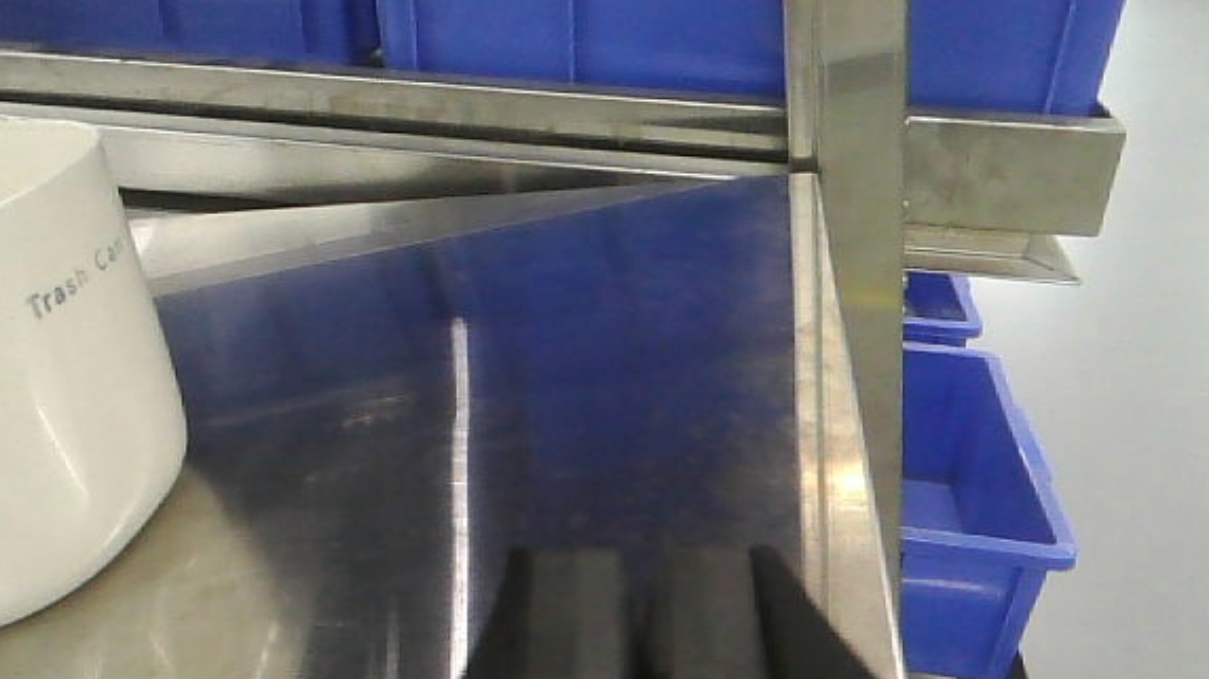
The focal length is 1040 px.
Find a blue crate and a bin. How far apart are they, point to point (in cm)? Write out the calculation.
Blue crate: at (979, 479), depth: about 118.0 cm
Bin: at (47, 392), depth: about 28.9 cm
Difference across the image: about 56.4 cm
Depth difference = 118.0 - 28.9 = 89.1 cm
Total distance = sqrt(difference across the image^2 + depth difference^2) = sqrt(56.4^2 + 89.1^2) = 105.5 cm
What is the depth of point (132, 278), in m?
0.323
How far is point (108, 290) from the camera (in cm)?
30.8
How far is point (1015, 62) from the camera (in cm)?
59.0
